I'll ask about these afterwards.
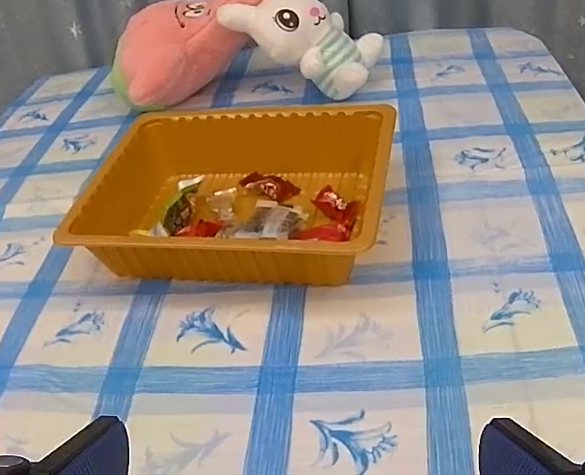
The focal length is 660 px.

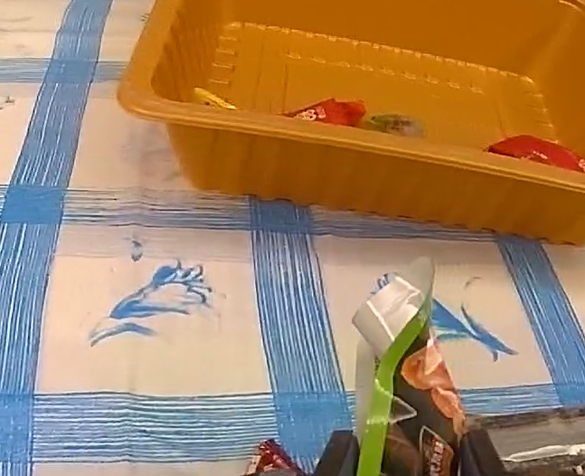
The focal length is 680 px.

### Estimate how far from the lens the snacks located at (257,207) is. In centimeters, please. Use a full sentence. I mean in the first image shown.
Looking through the camera, the snacks located at (257,207) are about 60.7 cm away.

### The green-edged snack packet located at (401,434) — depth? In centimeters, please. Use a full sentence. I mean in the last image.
Relative to the camera, the green-edged snack packet located at (401,434) sits at a depth of 14.2 cm.

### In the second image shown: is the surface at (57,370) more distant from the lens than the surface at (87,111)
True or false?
false

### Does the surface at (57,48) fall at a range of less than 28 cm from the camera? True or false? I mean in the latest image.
false

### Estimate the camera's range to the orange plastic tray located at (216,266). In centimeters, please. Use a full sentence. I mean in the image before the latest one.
Relative to the camera, the orange plastic tray located at (216,266) sits at a depth of 54.6 cm.

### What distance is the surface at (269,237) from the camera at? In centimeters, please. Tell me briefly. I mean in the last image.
The surface at (269,237) is at a depth of 30.6 cm.

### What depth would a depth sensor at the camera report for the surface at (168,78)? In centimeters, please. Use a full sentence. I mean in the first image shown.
Along the camera's viewing axis, the surface at (168,78) is 78.2 cm out.

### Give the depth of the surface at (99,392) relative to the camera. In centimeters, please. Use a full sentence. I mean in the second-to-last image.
The estimated depth of the surface at (99,392) from the camera is 48.3 cm.

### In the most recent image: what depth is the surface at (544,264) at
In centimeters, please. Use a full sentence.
The surface at (544,264) appears at a camera distance of 32.4 cm.

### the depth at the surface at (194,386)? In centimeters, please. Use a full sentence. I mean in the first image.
Relative to the camera, the surface at (194,386) sits at a depth of 47.6 cm.

